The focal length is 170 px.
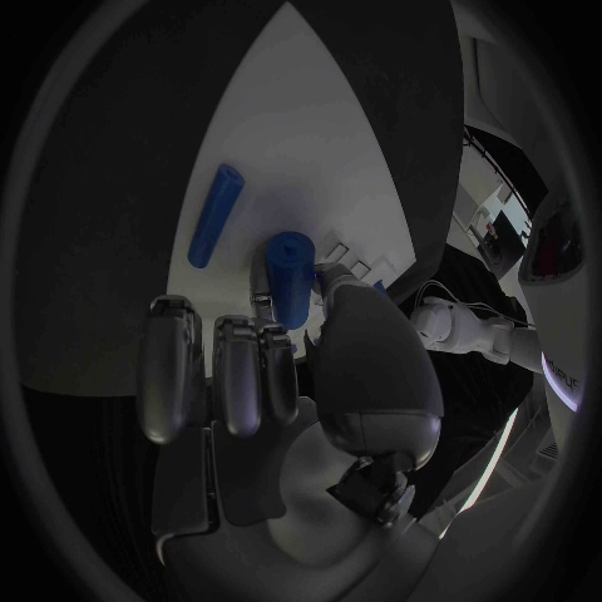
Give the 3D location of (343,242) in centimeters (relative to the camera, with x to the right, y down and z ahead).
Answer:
(4.3, -4.3, 15.0)

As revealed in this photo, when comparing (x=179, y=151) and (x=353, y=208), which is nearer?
(x=179, y=151)

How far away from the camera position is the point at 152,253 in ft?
0.26

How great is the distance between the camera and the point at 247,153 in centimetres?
6.7

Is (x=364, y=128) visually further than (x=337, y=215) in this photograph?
No

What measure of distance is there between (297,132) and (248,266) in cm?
8.1

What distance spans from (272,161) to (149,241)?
0.08 m

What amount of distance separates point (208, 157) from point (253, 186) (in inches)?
1.07

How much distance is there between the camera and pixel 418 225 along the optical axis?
0.19 meters

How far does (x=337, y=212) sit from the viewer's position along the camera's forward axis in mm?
120

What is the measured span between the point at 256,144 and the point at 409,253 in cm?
28.7

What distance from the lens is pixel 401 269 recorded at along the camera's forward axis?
288 mm

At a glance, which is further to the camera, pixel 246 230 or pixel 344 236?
pixel 344 236

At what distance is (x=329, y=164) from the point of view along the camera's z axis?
8.8 centimetres

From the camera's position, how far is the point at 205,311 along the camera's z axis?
138 mm

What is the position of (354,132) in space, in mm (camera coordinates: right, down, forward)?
(34, -79, 77)

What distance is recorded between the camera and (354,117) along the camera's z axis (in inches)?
2.75
